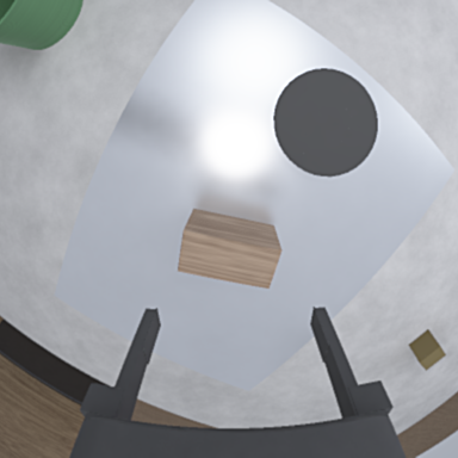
Where's the cube @ [427, 350] relative to the claw, left or right? Tell me briefly.
Looks like right.
In the end effector's frame, what is the left/right and up/down move toward the mug @ [23, 24]? Tell me briefly.
17 cm to the left and 21 cm up.
How far from the tips of my gripper is the coaster @ [326, 122]? Tell me briefly.
About 18 cm from the coaster @ [326, 122].
How far apart are the fingertips and the block @ [229, 248]? Answer in a sentence.
The block @ [229, 248] is 7 cm away.
Is the spot at [78, 231] left or right of the robot hand? Tell me briefly.
Hmm, left.
